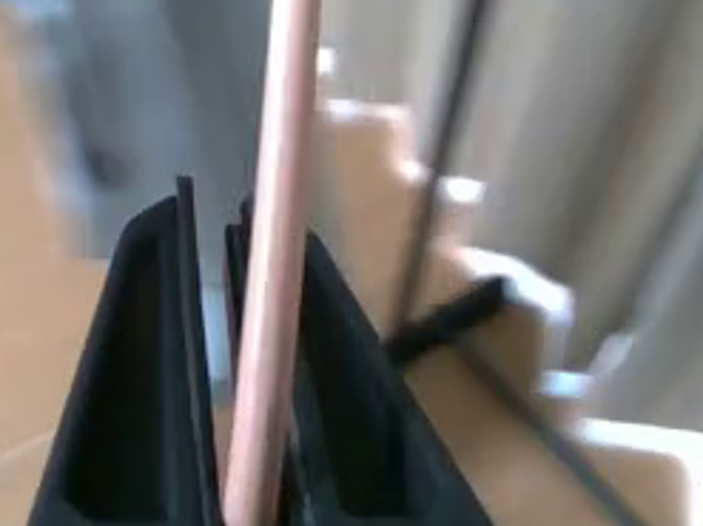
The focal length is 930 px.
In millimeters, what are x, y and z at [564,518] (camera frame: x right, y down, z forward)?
(255, 319, 1226)

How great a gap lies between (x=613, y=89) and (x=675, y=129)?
8.1 cm

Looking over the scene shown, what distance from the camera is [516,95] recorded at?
3.795 feet

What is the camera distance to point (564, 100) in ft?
3.617

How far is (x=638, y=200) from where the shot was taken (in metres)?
1.083

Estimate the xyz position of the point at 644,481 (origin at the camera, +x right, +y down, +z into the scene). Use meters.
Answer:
(0.354, 0.275, 1.254)

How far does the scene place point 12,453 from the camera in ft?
4.167

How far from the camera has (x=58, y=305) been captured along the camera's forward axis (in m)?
1.414

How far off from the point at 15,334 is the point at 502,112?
785 mm

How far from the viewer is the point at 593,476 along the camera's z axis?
4.129 ft

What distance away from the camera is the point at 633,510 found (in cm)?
123.4

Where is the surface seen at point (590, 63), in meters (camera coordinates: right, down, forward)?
(0.240, -0.206, 1.040)

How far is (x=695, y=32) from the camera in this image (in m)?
0.908

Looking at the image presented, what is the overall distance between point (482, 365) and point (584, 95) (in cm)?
43.5

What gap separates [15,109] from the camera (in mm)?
1643

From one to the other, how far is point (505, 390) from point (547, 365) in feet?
0.239
